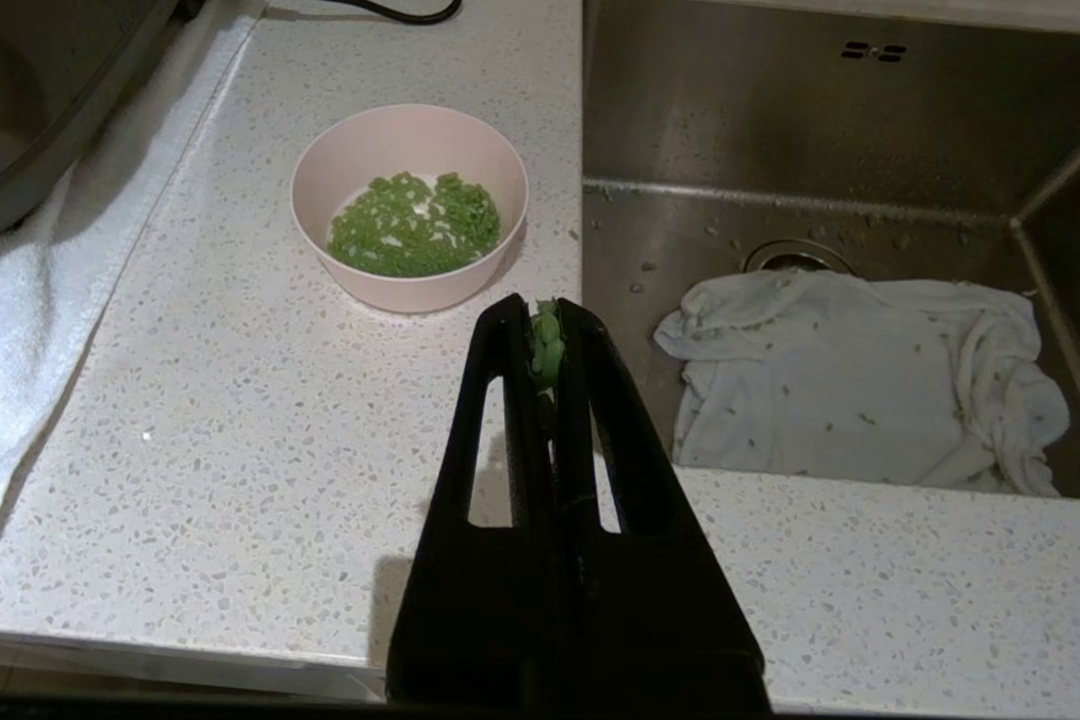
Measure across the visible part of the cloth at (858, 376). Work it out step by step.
True size ≈ 31.1 cm
Edges: (683, 362), (1062, 393)
Size in pixels = √((1062 − 683)² + (393 − 362)²) = 380 px
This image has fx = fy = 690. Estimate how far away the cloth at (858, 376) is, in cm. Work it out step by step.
Distance = focal length × true size / size in pixels = 690 × 31.1 / 380 = 56.5 cm
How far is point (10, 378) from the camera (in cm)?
31.9
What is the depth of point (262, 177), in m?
0.391
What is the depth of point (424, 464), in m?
0.307
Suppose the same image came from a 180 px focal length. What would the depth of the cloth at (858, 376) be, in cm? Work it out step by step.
Distance = focal length × true size / size in pixels = 180 × 31.1 / 380 = 14.7 cm
